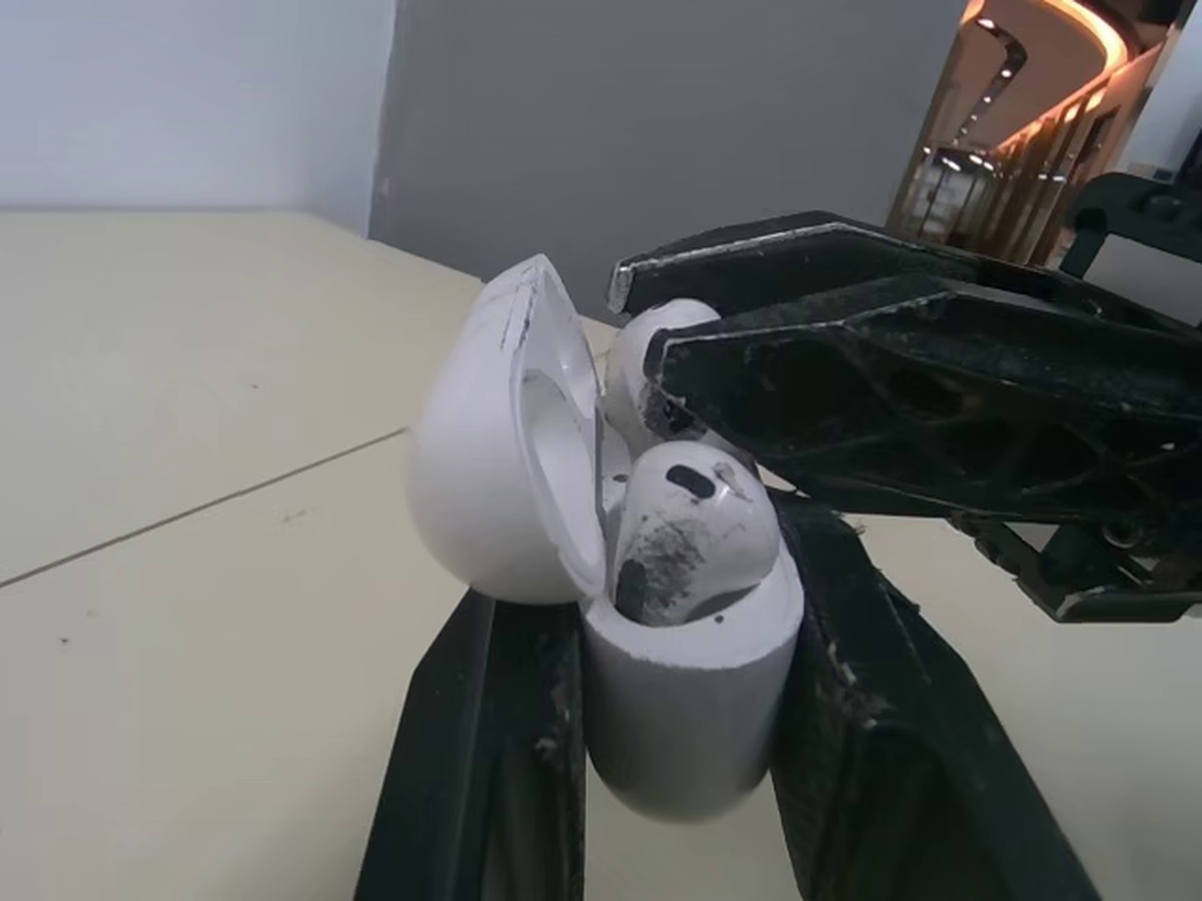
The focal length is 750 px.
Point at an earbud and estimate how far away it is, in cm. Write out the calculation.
Location: (699, 534)
Endpoints: (693, 619), (703, 446)
Apparent size = √((703 - 693)² + (619 - 446)²) = 173 px
Actual size ≈ 1.6 cm
Depth = focal length × actual size / apparent size = 750 × 1.6 / 173 = 6.9 cm
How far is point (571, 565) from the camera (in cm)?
6.1
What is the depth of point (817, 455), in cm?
7.8
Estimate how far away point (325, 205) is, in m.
0.805
